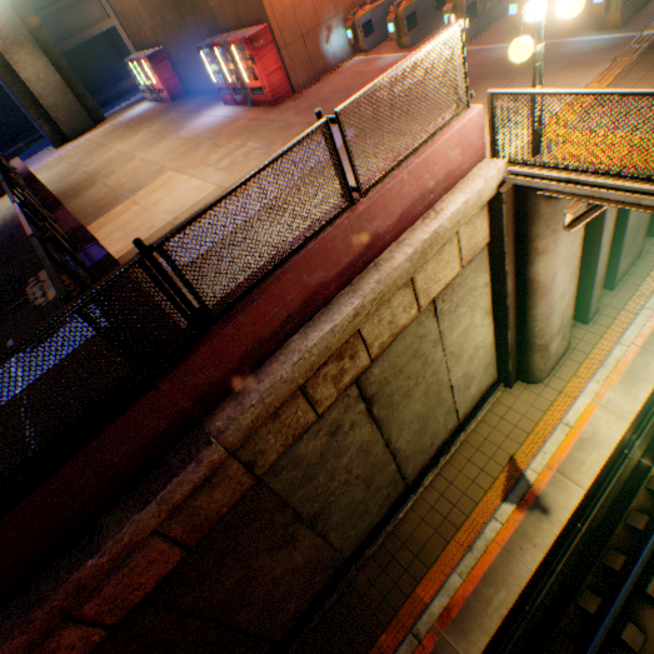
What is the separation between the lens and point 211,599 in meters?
6.34

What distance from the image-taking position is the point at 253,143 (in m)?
10.8

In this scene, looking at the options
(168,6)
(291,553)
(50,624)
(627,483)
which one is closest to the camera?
(50,624)

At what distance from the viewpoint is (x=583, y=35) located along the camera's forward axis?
27.7ft

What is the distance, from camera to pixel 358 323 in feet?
18.2

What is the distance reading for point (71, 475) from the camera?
4.09m

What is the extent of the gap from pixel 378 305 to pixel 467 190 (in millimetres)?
2366

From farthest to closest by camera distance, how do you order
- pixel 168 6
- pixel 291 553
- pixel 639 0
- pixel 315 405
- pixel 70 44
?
pixel 70 44 → pixel 168 6 → pixel 639 0 → pixel 291 553 → pixel 315 405

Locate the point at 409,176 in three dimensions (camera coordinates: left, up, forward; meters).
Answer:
(-1.15, 2.13, 5.56)

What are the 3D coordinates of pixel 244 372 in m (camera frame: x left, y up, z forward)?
(1.05, -0.55, 5.04)

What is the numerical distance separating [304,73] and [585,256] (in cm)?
973

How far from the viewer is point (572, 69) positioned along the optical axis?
7.67 m

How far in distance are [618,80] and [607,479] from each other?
8078 mm

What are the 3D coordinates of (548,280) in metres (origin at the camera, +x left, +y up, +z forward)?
(-4.30, 0.93, 7.95)

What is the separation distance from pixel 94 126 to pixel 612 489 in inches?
1006

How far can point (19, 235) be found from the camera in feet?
40.3

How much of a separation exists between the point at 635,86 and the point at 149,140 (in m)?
14.8

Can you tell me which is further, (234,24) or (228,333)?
(234,24)

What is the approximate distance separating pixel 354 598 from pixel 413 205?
26.5 feet

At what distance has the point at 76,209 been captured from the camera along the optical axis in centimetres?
1211

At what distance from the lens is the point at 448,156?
5.94 m

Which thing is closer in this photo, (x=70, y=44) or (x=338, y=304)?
(x=338, y=304)
